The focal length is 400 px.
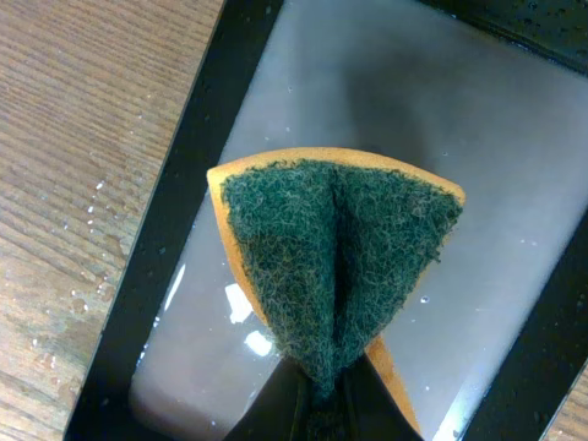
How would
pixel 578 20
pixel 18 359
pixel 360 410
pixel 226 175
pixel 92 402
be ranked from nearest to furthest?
pixel 360 410
pixel 226 175
pixel 578 20
pixel 92 402
pixel 18 359

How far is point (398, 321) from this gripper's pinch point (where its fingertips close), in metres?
0.113

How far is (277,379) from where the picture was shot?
7.2cm

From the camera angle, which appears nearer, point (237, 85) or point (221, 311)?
point (237, 85)

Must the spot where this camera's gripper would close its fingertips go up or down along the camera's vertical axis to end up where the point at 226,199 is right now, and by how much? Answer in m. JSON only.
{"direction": "up", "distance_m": 0.038}

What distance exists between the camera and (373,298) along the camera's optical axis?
0.076 meters

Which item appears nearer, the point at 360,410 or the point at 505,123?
the point at 360,410

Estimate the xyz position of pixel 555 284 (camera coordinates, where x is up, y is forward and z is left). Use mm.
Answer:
(-30, 177, -123)

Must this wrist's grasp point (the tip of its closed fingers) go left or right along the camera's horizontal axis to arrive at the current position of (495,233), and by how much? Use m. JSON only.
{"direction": "right", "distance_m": 0.090}

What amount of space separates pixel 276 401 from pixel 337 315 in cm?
2.0

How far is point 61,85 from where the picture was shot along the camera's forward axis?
0.665ft

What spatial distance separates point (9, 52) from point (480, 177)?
23.6cm

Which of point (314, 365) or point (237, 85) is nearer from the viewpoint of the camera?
point (314, 365)

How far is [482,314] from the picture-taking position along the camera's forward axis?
0.623ft

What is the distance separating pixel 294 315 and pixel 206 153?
12.4 centimetres

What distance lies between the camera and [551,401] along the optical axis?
0.508ft

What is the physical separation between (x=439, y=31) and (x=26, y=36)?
197 millimetres

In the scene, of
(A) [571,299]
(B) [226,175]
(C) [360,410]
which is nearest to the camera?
(C) [360,410]

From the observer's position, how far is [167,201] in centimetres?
17.1

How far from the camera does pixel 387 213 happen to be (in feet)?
0.256

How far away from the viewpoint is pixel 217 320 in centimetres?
20.8

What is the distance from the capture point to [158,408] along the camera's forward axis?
219mm

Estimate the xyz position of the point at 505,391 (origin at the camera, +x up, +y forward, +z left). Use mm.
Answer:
(-83, 184, -102)

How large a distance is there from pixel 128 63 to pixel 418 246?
17.8 cm

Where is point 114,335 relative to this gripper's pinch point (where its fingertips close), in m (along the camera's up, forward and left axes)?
(-0.017, 0.086, 0.085)

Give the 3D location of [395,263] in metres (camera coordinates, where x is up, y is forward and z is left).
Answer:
(-0.009, 0.077, -0.020)
